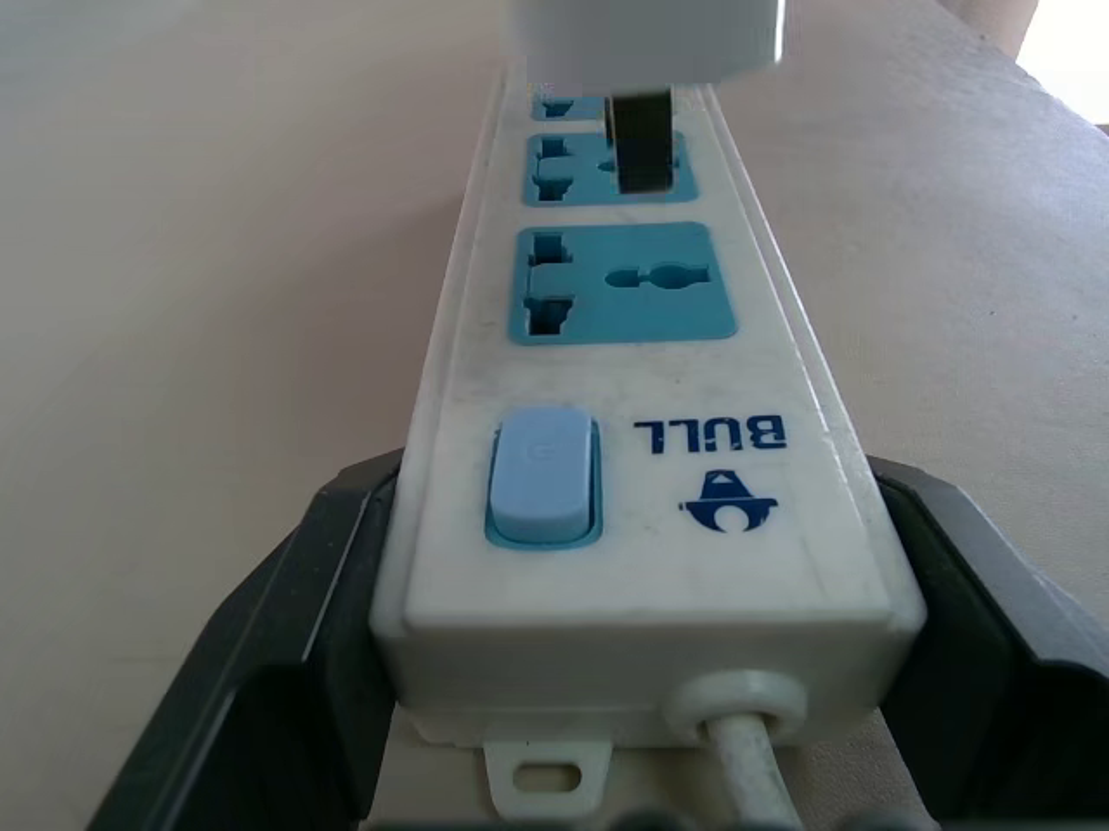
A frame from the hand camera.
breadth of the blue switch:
1.1 cm
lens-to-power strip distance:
7.0 cm
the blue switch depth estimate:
7.3 cm
